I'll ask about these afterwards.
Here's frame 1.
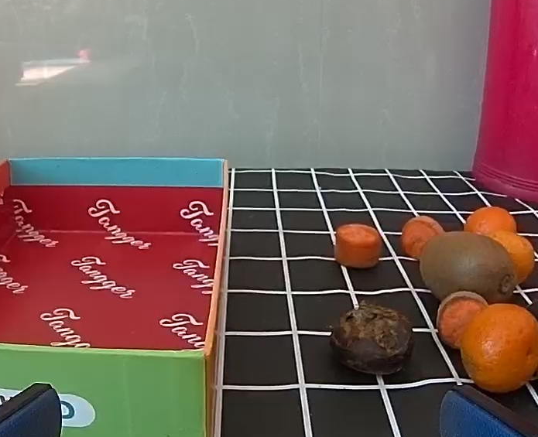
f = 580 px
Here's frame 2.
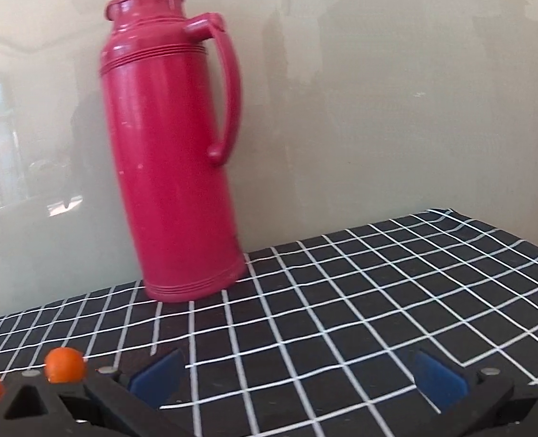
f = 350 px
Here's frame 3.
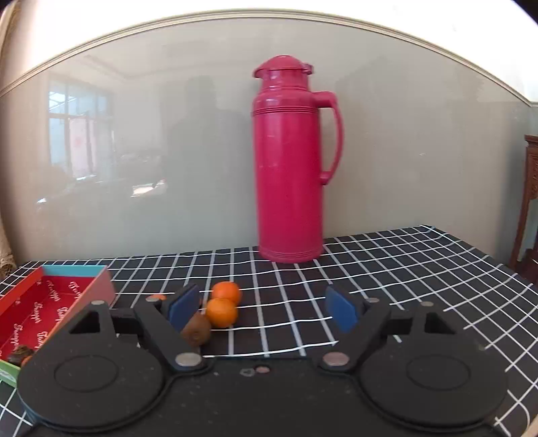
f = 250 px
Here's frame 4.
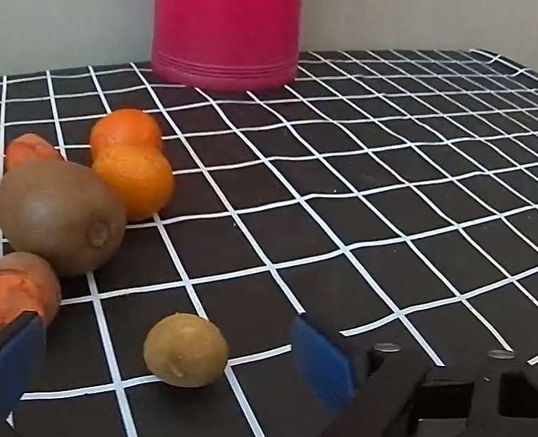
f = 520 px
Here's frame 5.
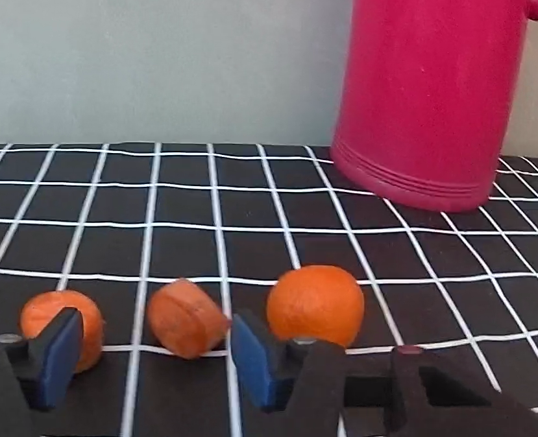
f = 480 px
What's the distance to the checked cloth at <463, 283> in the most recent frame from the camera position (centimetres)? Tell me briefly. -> Maybe 25.4 centimeters.
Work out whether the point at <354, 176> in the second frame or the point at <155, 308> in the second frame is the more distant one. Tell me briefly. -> The point at <354, 176> in the second frame is further.
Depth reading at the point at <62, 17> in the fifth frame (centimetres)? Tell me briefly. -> Roughly 32.9 centimeters.
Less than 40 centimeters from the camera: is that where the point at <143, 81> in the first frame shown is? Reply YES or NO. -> NO
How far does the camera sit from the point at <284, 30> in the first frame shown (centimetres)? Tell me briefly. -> It's 57.4 centimeters away.
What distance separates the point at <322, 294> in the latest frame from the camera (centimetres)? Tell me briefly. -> It's roughly 18.1 centimeters from the lens.
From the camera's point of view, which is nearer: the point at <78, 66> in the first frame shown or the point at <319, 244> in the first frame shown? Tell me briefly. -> That would be the point at <319, 244> in the first frame shown.
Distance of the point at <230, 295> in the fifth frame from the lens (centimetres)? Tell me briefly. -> The point at <230, 295> in the fifth frame sits about 22.4 centimeters away.
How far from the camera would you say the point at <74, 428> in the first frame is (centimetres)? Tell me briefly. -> Close to 19.9 centimeters.
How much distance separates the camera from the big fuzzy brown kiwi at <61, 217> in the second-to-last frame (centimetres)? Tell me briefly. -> I'd say 18.4 centimeters.
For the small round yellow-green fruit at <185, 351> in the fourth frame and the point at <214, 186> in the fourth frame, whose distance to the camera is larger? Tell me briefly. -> The point at <214, 186> in the fourth frame is more distant.
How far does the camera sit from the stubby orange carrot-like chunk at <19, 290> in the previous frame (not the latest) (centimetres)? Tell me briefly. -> Maybe 16.2 centimeters.
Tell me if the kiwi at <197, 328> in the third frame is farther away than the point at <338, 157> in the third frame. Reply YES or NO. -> NO
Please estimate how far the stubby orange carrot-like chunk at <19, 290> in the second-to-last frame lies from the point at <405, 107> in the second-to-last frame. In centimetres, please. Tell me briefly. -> Close to 35.4 centimeters.
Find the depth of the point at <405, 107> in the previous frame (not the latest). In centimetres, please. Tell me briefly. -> 42.8 centimeters.
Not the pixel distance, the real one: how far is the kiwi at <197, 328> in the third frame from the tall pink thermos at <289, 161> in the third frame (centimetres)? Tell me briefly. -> About 30.1 centimeters, straight-line.
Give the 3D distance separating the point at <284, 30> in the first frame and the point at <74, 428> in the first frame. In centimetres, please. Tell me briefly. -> That's roughly 47.2 centimeters.
